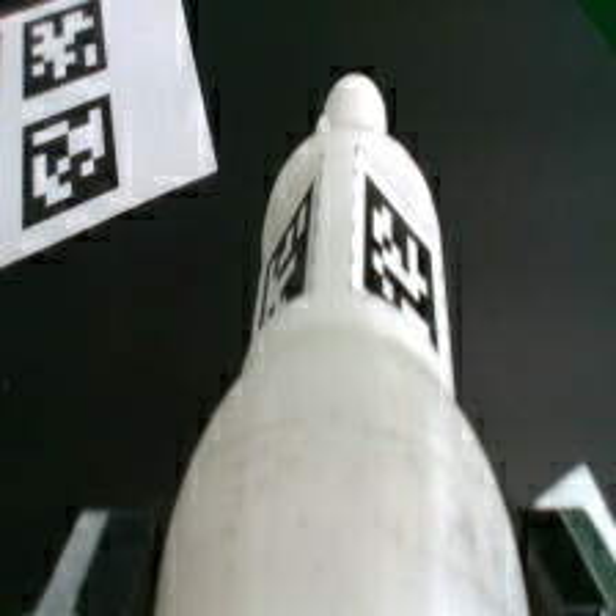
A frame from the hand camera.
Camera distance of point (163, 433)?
18.2 centimeters
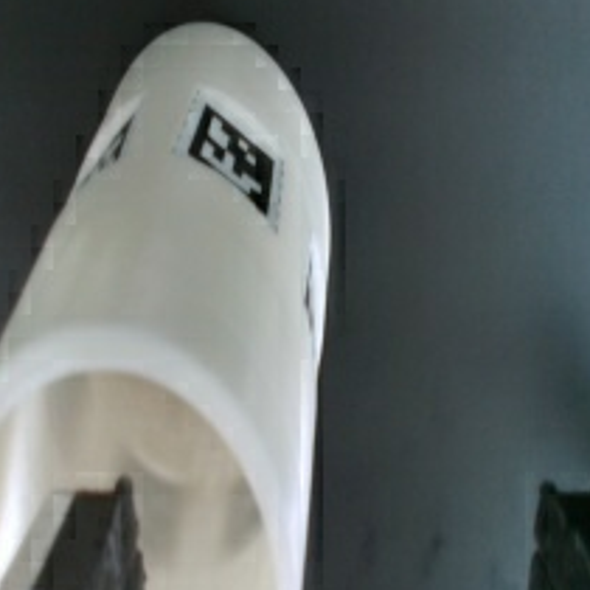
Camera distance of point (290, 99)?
15.2 centimeters
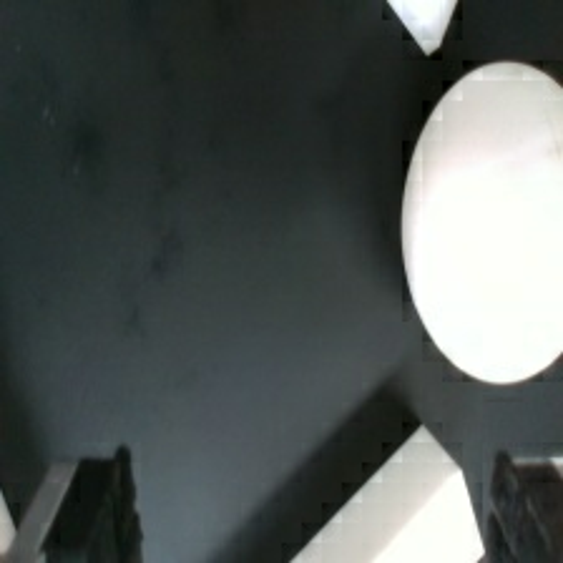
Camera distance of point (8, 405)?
14.8 centimeters
